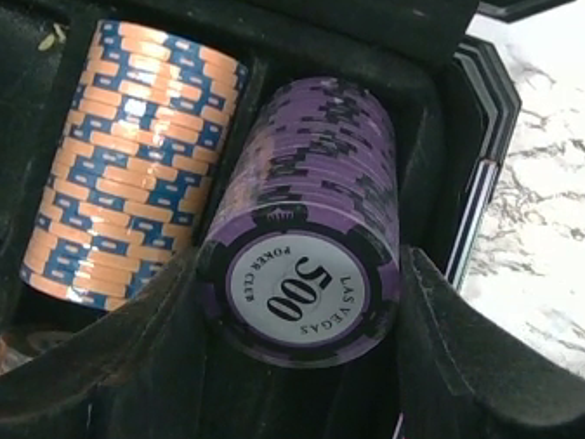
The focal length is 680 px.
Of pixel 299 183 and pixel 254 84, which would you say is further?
pixel 254 84

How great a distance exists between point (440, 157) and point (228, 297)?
0.071 metres

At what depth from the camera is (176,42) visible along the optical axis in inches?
6.30

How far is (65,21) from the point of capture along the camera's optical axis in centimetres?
18.9

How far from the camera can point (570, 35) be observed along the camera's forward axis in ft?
0.677

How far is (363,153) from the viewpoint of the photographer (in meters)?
0.151

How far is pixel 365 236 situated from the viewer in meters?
0.126

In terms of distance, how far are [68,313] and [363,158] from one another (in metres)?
0.096

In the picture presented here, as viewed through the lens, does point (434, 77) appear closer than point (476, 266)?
Yes

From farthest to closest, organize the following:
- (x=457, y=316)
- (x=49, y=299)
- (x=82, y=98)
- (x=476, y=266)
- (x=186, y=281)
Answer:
1. (x=476, y=266)
2. (x=49, y=299)
3. (x=82, y=98)
4. (x=186, y=281)
5. (x=457, y=316)

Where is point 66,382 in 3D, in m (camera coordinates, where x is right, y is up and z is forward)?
(-0.025, -0.018, 0.077)

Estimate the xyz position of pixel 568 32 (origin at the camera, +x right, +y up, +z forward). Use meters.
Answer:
(0.087, 0.059, 0.206)

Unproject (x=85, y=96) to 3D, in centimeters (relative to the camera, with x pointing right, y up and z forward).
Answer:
(-4.9, 3.0, 16.5)

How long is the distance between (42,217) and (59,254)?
0.038ft

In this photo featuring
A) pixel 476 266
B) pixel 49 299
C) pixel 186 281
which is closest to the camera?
pixel 186 281

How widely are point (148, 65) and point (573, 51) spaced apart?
13.2 cm

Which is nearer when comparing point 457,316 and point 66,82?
point 457,316

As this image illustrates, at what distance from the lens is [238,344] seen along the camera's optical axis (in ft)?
0.310

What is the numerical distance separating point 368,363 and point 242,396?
1.8 cm

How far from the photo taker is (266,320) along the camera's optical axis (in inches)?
4.09

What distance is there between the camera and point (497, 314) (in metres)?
0.213

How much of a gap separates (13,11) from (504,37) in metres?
0.147

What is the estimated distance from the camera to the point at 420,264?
0.441ft
